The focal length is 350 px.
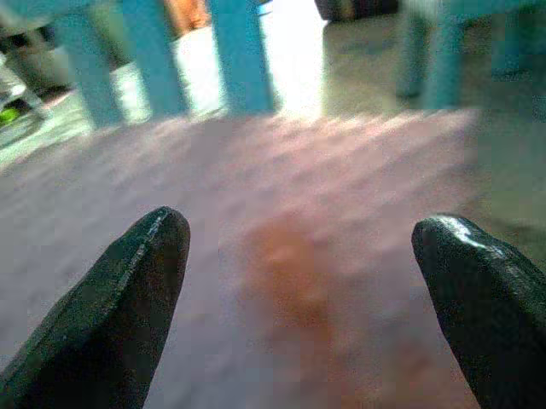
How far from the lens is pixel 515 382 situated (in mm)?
67

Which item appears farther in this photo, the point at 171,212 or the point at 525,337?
the point at 171,212

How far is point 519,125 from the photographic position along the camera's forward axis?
843mm

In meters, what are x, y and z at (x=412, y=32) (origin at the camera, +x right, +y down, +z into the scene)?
(0.344, -0.419, 0.867)

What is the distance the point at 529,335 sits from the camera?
6.2cm

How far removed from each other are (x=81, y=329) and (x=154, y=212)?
43 millimetres

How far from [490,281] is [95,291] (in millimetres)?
77

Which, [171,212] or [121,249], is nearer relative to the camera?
[121,249]

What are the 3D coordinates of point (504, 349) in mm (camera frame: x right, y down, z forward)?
(45, 29, 68)

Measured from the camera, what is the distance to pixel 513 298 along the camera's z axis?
0.064m

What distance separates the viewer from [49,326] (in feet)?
0.200

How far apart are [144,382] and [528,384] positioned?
0.075 metres

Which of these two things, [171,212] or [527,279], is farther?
[171,212]

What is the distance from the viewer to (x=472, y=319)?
0.078m

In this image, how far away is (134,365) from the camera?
0.069m

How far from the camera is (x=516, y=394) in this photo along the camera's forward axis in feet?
0.222

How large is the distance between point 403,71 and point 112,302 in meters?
0.982

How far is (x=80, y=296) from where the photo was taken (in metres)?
0.065

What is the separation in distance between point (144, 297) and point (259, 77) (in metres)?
0.265

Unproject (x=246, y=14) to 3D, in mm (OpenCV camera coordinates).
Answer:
(-24, -161, 300)
